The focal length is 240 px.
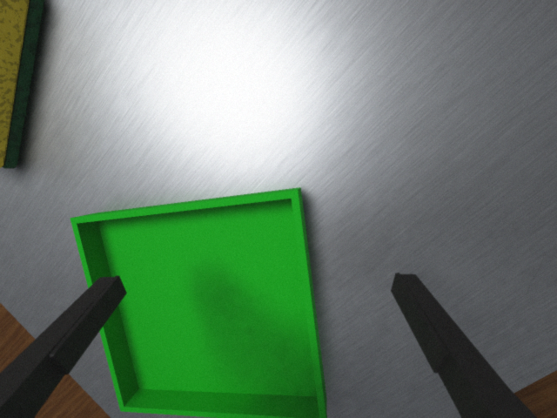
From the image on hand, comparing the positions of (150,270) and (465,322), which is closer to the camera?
(465,322)

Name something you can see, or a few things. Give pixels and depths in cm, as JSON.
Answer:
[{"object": "tray", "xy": [210, 306], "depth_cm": 14.3}]

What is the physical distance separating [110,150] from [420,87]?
166 mm

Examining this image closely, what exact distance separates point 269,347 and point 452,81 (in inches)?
6.39

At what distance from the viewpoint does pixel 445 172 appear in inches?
4.43

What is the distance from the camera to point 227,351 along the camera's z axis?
14.6cm

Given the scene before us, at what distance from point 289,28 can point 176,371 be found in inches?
8.11

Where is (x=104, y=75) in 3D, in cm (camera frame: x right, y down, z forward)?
(-9.6, -7.4, 13.4)

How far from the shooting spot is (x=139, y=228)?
143mm

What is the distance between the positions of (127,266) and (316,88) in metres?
0.149

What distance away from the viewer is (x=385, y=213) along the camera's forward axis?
12.0cm

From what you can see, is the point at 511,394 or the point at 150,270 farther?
the point at 150,270

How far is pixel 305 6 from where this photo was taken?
4.39 inches

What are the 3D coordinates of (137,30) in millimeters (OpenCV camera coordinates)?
(-74, -94, 127)

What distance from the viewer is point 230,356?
146 mm

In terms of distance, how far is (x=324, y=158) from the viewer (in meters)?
0.121

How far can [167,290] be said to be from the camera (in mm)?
147

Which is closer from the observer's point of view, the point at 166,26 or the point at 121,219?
the point at 166,26
